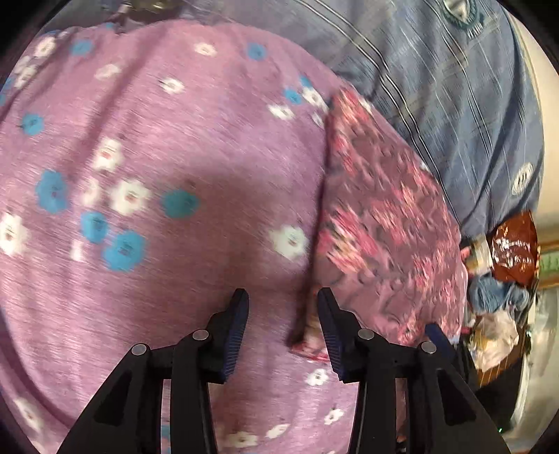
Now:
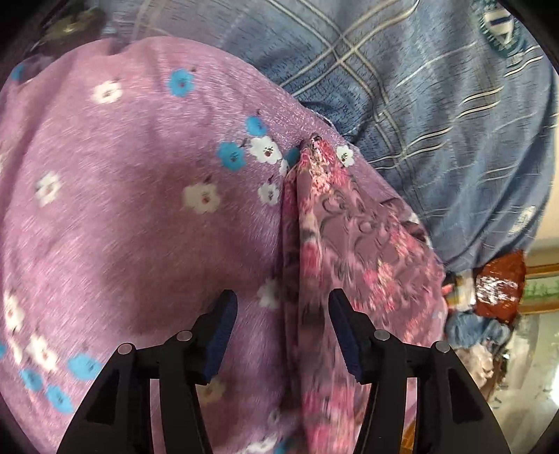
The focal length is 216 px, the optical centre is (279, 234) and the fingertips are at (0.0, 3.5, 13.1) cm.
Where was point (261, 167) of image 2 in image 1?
[311, 106]
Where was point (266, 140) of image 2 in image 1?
[312, 90]
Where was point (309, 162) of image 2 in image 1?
[341, 104]
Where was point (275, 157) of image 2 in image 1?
[319, 101]
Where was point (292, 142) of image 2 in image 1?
[329, 94]
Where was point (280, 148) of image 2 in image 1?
[322, 96]
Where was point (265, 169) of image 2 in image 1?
[314, 108]
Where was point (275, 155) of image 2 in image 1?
[319, 100]
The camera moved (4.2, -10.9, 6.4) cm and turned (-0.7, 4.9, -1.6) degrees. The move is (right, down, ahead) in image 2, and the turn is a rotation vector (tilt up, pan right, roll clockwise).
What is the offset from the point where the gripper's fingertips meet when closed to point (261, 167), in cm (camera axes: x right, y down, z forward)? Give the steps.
Same point in image 1: (311, 106)
Lens distortion: too large to triangulate
Depth ≈ 13.7 cm
Right of the camera ≈ -1.2 cm
Down from the camera ≈ -4.4 cm
Offset = (right, down, depth) - fingertips = (-1.2, -4.4, 13.7) - (0.0, 3.5, 13.1) = (-1.2, -7.9, 0.6) cm
Would closing now pinch that exact spot? no
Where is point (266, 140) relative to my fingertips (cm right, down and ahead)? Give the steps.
Same point in image 1: (312, 90)
Lens distortion: too large to triangulate
Depth ≈ 14.1 cm
Right of the camera ≈ -0.9 cm
Down from the camera ≈ -6.5 cm
Offset = (right, down, depth) - fingertips = (-0.9, -6.5, 14.1) - (0.0, 3.5, 13.1) = (-0.9, -10.0, 1.0) cm
Would closing now pinch that exact spot? no
